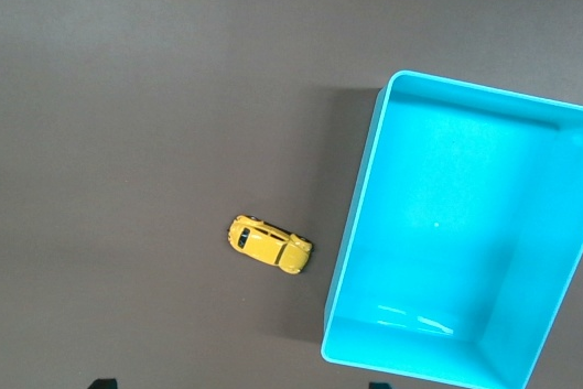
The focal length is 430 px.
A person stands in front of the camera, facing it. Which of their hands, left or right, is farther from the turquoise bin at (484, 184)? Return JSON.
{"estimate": "right"}
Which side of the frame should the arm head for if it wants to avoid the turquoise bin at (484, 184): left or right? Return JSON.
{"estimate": "left"}
